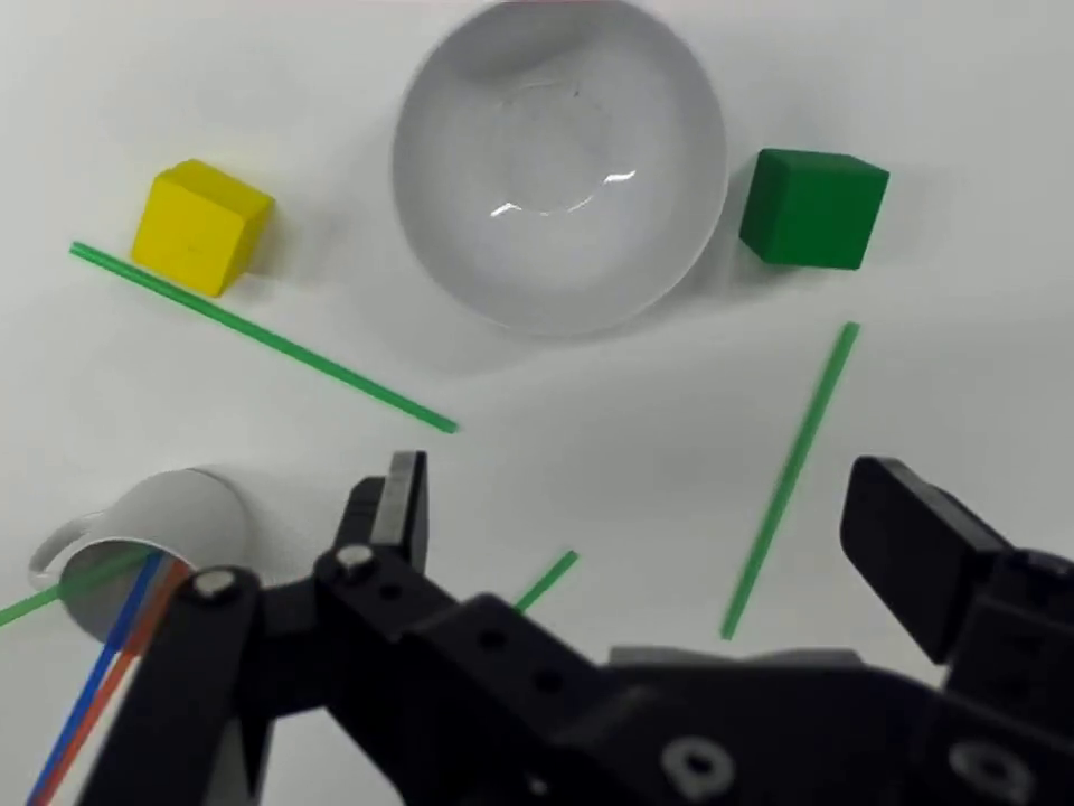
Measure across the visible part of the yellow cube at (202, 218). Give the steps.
Real span ≈ 6.3 cm
Endpoints: (173, 280), (224, 173)
Apparent span = √((224 − 173)² + (280 − 173)²) = 119 px
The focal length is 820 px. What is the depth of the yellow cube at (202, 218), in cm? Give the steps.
Distance from the camera = focal length × real span / apparent span = 820 × 6.3 / 119 = 43.4 cm
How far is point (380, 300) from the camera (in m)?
0.47
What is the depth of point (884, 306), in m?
0.47
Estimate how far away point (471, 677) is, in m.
0.09
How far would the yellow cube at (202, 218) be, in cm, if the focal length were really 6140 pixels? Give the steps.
Distance from the camera = focal length × real span / apparent span = 6140 × 6.3 / 119 = 325.1 cm
